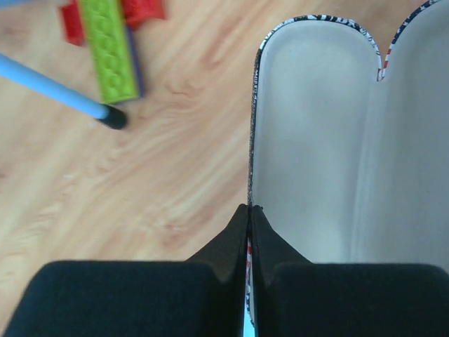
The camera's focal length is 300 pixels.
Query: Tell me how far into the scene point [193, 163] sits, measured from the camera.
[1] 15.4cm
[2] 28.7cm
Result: 2
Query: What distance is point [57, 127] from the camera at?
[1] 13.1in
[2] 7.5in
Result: 1
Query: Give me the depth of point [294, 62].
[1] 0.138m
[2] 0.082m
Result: 1
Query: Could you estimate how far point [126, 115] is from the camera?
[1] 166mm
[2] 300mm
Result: 2
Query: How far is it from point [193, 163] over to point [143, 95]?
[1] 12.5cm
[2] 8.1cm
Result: 2
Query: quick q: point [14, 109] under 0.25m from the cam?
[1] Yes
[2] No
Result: 2
